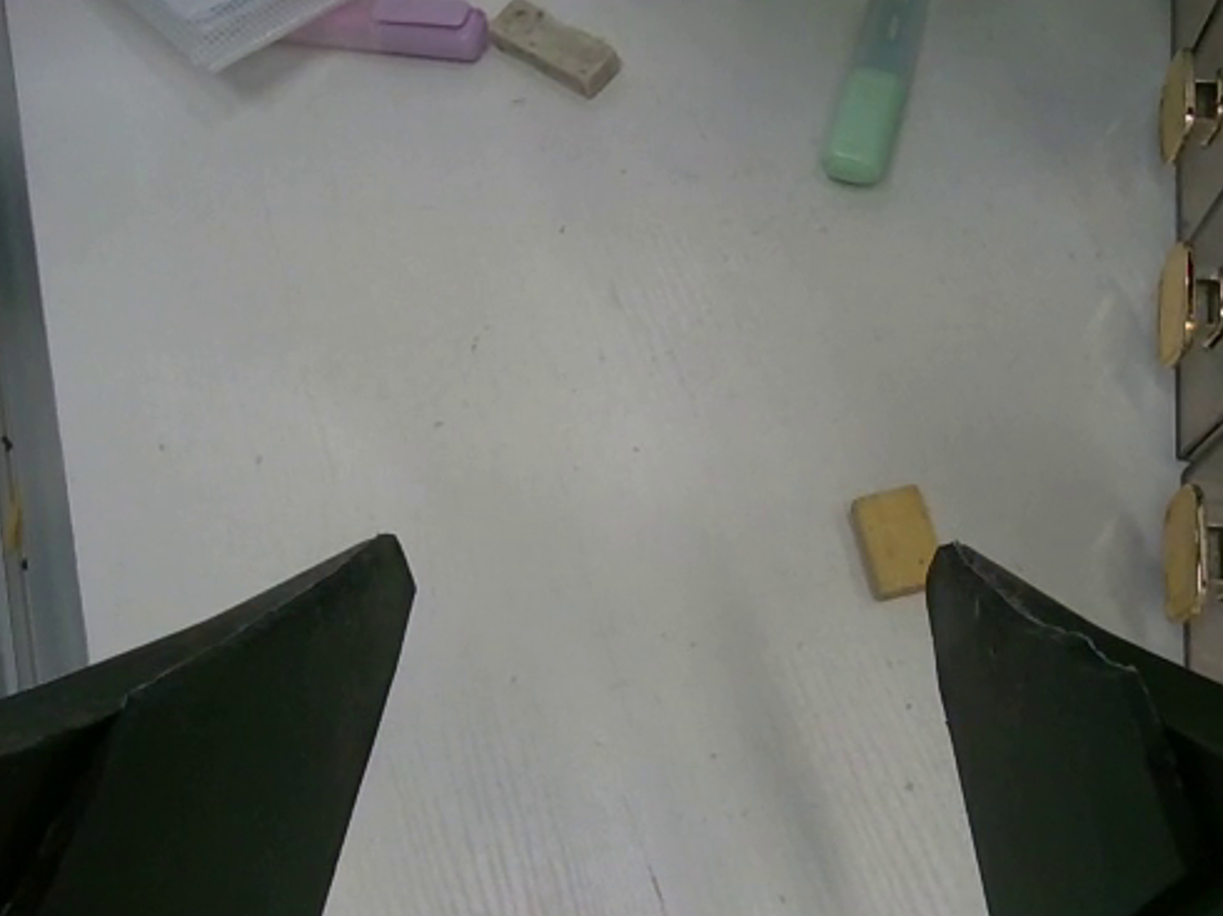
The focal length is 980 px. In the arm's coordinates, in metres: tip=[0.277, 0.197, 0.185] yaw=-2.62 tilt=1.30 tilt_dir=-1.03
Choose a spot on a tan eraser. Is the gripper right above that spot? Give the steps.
Tan eraser: at (897, 540)
Where the gripper would land: (710, 732)
Gap right in the image ≈ 0.059 m
Gap up in the image ≈ 0.056 m
Image right, in the arm's axes = (cos(yaw), sin(yaw)) = (cos(-2.62), sin(-2.62)) = (-0.867, -0.498)
Image up, in the arm's axes = (-sin(yaw), cos(yaw)) = (0.498, -0.867)
Move = gap right · image right + gap up · image up = 0.059 · (-0.867, -0.498) + 0.056 · (0.498, -0.867) = (-0.023, -0.078) m
Target = tip + move = (0.277, 0.197) + (-0.023, -0.078) = (0.254, 0.119) m
Distance to move = √((-0.023)² + (-0.078)²) = 0.081 m
Lined up (within 0.02 m)? 0.081 ≥ 0.02, so no
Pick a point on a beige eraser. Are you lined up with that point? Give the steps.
Beige eraser: at (557, 51)
Where the gripper would land: (710, 732)
Gap right in the image ≈ -0.064 m
Gap up in the image ≈ 0.264 m
Image right, in the arm's axes = (cos(yaw), sin(yaw)) = (cos(-2.62), sin(-2.62)) = (-0.867, -0.498)
Image up, in the arm's axes = (-sin(yaw), cos(yaw)) = (0.498, -0.867)
Move = gap right · image right + gap up · image up = -0.064 · (-0.867, -0.498) + 0.264 · (0.498, -0.867) = (0.187, -0.197) m
Target = tip + move = (0.277, 0.197) + (0.187, -0.197) = (0.464, 0.000) m
Distance to move = √(0.187² + (-0.197)²) = 0.272 m
Lined up (within 0.02 m)? 0.272 ≥ 0.02, so no
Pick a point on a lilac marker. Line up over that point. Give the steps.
Lilac marker: at (395, 26)
Where the gripper would land: (710, 732)
Gap right in the image ≈ -0.132 m
Gap up in the image ≈ 0.278 m
Image right, in the arm's axes = (cos(yaw), sin(yaw)) = (cos(-2.62), sin(-2.62)) = (-0.867, -0.498)
Image up, in the arm's axes = (-sin(yaw), cos(yaw)) = (0.498, -0.867)
Move = gap right · image right + gap up · image up = -0.132 · (-0.867, -0.498) + 0.278 · (0.498, -0.867) = (0.253, -0.175) m
Target = tip + move = (0.277, 0.197) + (0.253, -0.175) = (0.530, 0.022) m
Distance to move = √(0.253² + (-0.175)²) = 0.308 m
Lined up before the move (within 0.02 m)? 0.308 ≥ 0.02, so no
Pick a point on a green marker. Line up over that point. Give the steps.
Green marker: at (877, 76)
Where the gripper would land: (710, 732)
Gap right in the image ≈ 0.063 m
Gap up in the image ≈ 0.240 m
Image right, in the arm's axes = (cos(yaw), sin(yaw)) = (cos(-2.62), sin(-2.62)) = (-0.867, -0.498)
Image up, in the arm's axes = (-sin(yaw), cos(yaw)) = (0.498, -0.867)
Move = gap right · image right + gap up · image up = 0.063 · (-0.867, -0.498) + 0.240 · (0.498, -0.867) = (0.065, -0.239) m
Target = tip + move = (0.277, 0.197) + (0.065, -0.239) = (0.342, -0.042) m
Distance to move = √(0.065² + (-0.239)²) = 0.248 m
Lined up before the move (within 0.02 m)? 0.248 ≥ 0.02, so no
